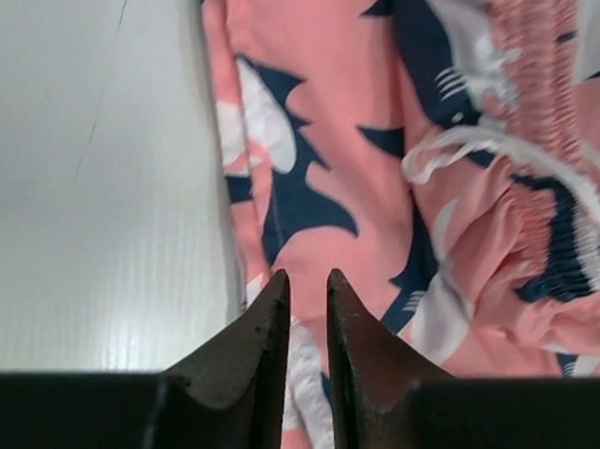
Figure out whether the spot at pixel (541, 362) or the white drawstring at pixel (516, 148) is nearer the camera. the white drawstring at pixel (516, 148)
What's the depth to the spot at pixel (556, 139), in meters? 0.205 meters
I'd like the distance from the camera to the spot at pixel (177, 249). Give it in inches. 8.5 inches
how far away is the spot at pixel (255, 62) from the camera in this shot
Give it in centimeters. 21.4 centimeters
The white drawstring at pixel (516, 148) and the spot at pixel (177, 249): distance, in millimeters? 140 millimeters
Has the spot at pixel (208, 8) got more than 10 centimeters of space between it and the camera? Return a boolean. true
